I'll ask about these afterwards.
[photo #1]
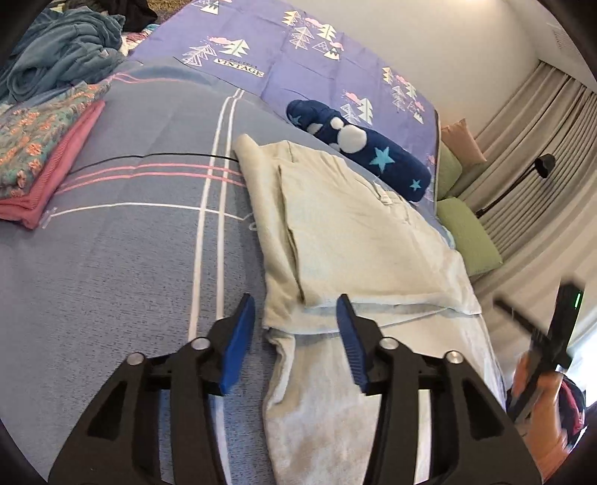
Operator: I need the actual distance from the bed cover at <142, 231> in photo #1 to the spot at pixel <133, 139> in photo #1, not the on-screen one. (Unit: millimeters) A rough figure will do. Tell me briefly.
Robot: Around 155 mm.
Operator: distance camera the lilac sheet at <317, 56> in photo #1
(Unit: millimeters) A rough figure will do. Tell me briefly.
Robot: 733 mm or so.
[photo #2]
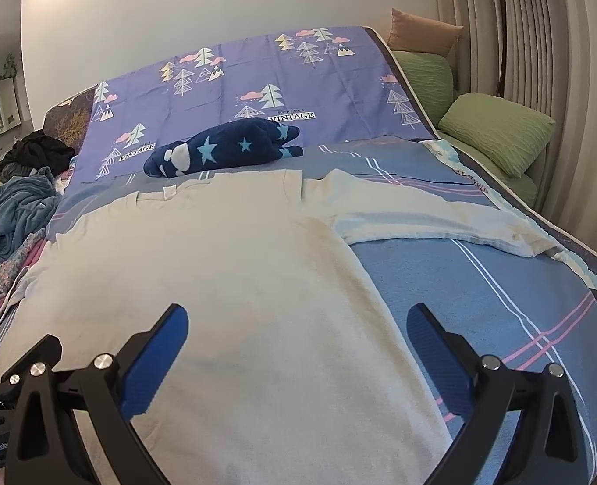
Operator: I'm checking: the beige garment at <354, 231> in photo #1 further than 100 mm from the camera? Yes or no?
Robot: Yes.
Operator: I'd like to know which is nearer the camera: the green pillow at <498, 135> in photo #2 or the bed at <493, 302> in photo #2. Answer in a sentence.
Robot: The nearer one is the bed.
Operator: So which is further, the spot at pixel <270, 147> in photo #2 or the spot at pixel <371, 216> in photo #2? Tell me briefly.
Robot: Looks like the spot at pixel <270, 147> in photo #2.
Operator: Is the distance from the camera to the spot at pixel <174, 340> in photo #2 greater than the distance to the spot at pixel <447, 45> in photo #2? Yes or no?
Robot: No.
